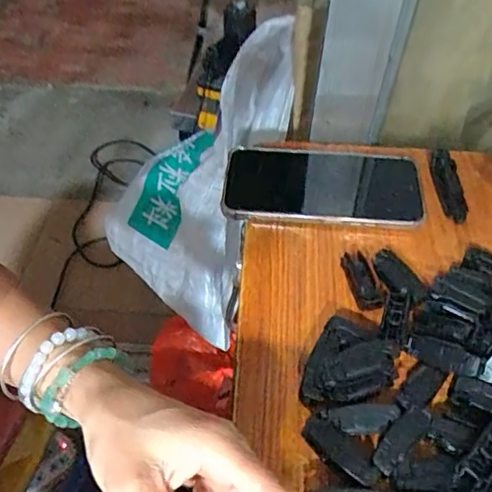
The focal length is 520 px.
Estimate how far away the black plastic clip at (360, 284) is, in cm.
38.8
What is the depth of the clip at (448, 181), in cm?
44.9
